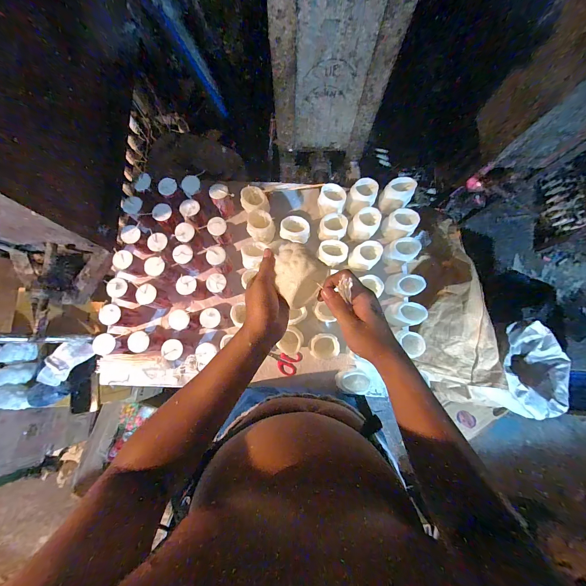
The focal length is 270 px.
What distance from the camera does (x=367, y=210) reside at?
69.7 centimetres

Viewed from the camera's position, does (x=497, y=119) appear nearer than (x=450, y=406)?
Yes

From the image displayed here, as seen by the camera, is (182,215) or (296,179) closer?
(182,215)

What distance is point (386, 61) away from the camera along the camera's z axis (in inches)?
21.23

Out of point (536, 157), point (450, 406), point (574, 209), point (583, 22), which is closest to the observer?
point (583, 22)

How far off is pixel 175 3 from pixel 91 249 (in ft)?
2.879

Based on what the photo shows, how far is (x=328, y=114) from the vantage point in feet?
2.196

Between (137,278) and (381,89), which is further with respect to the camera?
(137,278)

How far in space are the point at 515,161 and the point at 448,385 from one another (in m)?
0.776

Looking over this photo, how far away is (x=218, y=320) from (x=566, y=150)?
1109 millimetres

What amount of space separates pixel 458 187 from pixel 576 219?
79.7cm

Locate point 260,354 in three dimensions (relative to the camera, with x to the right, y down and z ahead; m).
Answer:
(-0.047, 0.088, 0.387)

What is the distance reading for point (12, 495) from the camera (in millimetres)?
1159

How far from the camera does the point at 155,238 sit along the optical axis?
0.689 metres

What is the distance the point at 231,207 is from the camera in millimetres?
786

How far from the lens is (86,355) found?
72.5 centimetres

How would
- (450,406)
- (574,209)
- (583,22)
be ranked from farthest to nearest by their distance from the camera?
(574,209), (450,406), (583,22)

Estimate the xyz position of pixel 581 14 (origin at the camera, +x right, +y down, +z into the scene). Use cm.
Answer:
(63.2, -61.0, 58.9)

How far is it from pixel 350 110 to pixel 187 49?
30.70 inches

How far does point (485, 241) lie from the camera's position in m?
1.358

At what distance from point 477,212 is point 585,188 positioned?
57.6 centimetres

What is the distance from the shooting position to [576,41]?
0.601 metres

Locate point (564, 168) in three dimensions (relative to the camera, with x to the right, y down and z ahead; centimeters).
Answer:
(130.9, -60.2, 129.8)
